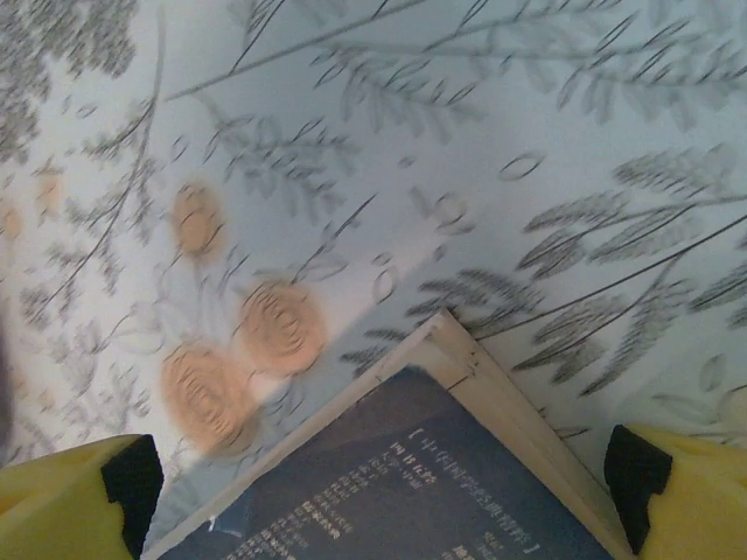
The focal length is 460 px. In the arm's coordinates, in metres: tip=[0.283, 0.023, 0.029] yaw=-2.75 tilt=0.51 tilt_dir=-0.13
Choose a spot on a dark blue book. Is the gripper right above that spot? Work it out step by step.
Dark blue book: pixel (432, 491)
Spot straight below the gripper: (384, 451)
Gap right in the picture ≈ 0.010 m
Gap up in the picture ≈ -0.007 m
Picture right, in the arm's axes = (cos(yaw), sin(yaw)) = (cos(-2.75), sin(-2.75)) = (-0.924, -0.382)
Picture up, in the arm's axes = (-sin(yaw), cos(yaw)) = (0.382, -0.924)
Move = gap right × picture right + gap up × picture up = 0.010 × (-0.924, -0.382) + (-0.007) × (0.382, -0.924) = (-0.012, 0.003) m
Goal = tip + move = (0.283, 0.023) + (-0.012, 0.003) = (0.271, 0.026) m
Distance to move = √((-0.012)² + 0.003²) = 0.012 m
Lined up (within 0.02 m)? 0.012 < 0.02, so yes
